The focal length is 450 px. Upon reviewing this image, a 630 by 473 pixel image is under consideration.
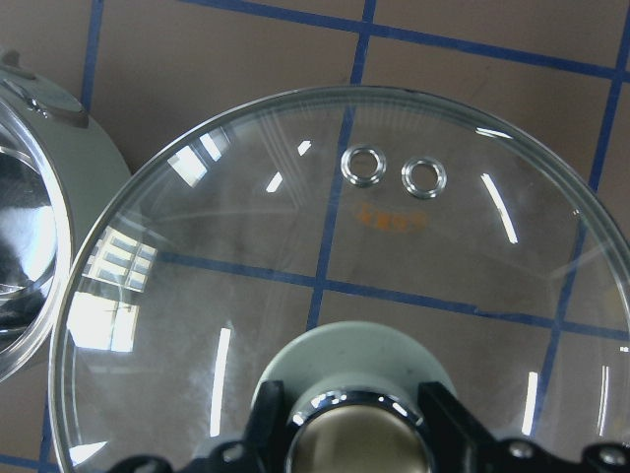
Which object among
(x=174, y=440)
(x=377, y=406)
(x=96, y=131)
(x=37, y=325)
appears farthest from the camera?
(x=96, y=131)

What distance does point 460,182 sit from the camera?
0.210m

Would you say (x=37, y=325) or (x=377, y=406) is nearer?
(x=377, y=406)

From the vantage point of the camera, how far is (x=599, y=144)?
41.8cm

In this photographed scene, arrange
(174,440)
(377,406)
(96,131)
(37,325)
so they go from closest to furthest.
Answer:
(377,406)
(174,440)
(37,325)
(96,131)

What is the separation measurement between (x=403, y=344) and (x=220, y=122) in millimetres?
112

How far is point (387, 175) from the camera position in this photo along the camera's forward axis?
8.35 inches

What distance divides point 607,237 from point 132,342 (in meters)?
0.210

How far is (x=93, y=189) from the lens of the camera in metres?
0.330

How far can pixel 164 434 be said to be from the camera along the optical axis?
0.679 feet

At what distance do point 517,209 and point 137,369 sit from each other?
0.191 metres

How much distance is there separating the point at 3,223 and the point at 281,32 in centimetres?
29.6

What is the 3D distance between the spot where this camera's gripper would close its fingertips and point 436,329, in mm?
282

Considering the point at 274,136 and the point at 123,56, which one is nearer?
the point at 274,136

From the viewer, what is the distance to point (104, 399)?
0.636ft

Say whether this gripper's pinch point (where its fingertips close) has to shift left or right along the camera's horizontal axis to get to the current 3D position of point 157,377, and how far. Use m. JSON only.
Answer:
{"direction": "left", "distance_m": 0.087}

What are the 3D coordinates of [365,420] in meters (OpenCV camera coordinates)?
(0.012, 0.050, 0.121)

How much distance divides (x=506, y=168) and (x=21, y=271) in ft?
1.307

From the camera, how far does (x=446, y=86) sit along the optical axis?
0.413m

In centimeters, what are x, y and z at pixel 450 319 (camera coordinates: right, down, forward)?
(11.7, 7.8, 41.2)

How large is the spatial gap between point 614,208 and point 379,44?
266 mm

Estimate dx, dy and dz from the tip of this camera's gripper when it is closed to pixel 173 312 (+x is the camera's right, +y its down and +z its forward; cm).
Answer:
(-8.1, -2.2, 5.9)

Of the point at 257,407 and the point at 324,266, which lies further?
the point at 324,266

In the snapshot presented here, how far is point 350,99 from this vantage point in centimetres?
18.5

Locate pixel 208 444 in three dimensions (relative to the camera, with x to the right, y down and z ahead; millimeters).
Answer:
(-54, 101, 217)

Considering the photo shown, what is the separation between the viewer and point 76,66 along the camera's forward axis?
16.31 inches

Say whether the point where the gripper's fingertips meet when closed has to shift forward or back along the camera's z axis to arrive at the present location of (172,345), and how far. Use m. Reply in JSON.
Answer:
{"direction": "forward", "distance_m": 0.059}
